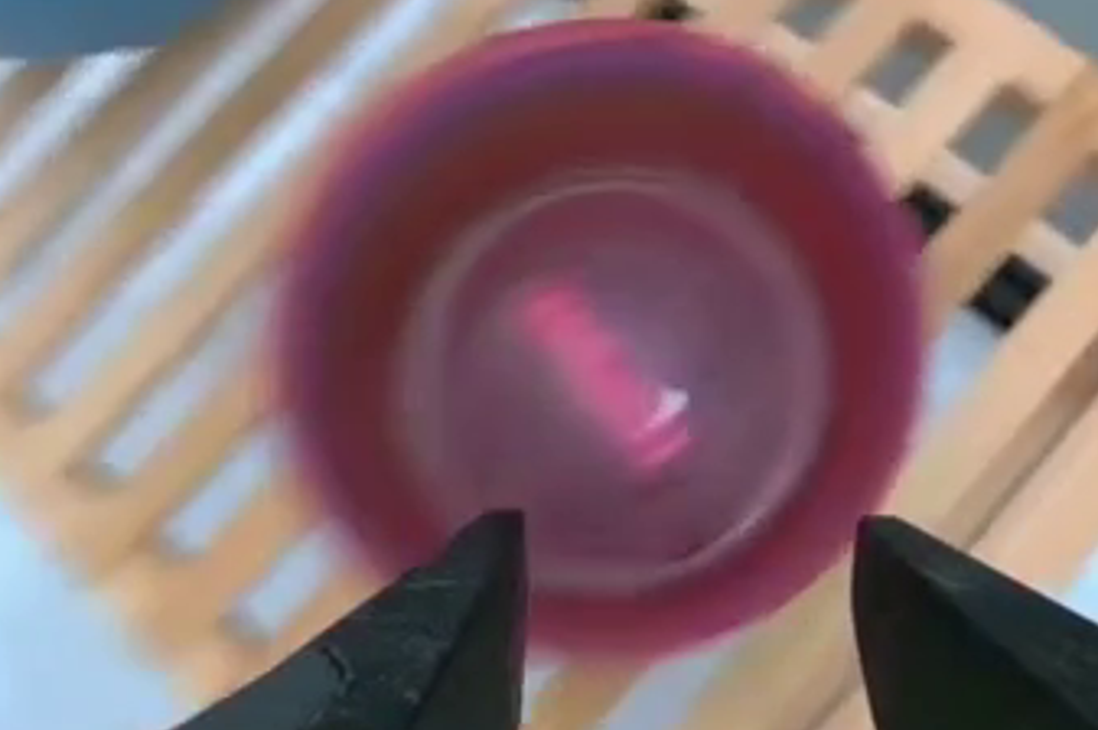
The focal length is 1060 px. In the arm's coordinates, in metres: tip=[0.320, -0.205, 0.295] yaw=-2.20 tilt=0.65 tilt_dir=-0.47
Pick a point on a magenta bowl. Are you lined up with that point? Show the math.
Magenta bowl: at (601, 343)
Spot straight below the gripper: (706, 605)
Gap right in the image ~ -0.018 m
Gap up in the image ~ 0.048 m
Image right, in the arm's axes = (cos(yaw), sin(yaw)) = (cos(-2.20), sin(-2.20)) = (-0.589, -0.808)
Image up, in the arm's axes = (-sin(yaw), cos(yaw)) = (0.808, -0.589)
Move = gap right * image right + gap up * image up = -0.018 * (-0.589, -0.808) + 0.048 * (0.808, -0.589) = (0.049, -0.014) m
Target = tip + move = (0.320, -0.205) + (0.049, -0.014) = (0.369, -0.219) m
Distance to move = sqrt(0.049**2 + (-0.014)**2) = 0.051 m
Lined up (within 0.02 m)? 0.051 >= 0.02, so no
